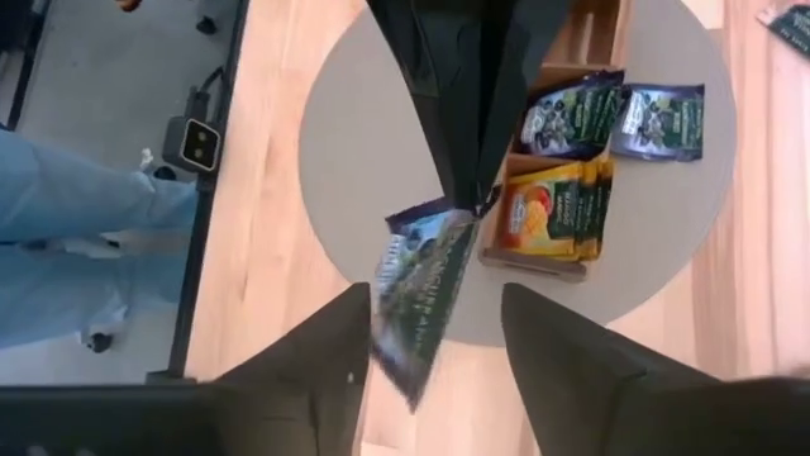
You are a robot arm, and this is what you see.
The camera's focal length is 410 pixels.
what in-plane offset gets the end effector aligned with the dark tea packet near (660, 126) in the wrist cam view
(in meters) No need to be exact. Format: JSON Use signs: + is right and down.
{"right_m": 0.20, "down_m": -0.02}
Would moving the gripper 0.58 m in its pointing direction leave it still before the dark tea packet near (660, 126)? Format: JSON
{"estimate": false}
